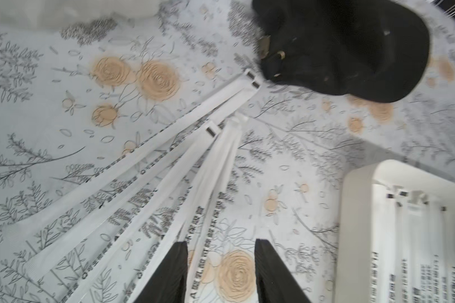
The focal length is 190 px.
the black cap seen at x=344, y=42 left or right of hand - right
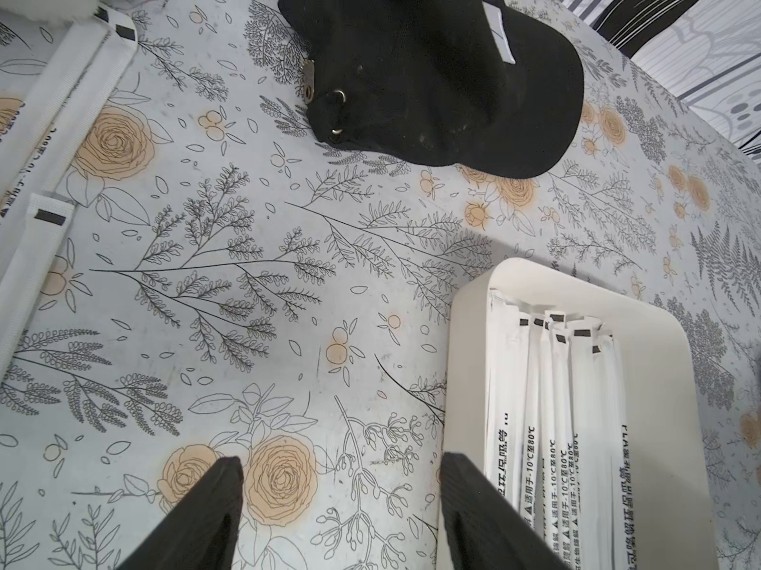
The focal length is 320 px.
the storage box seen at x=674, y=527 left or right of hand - right
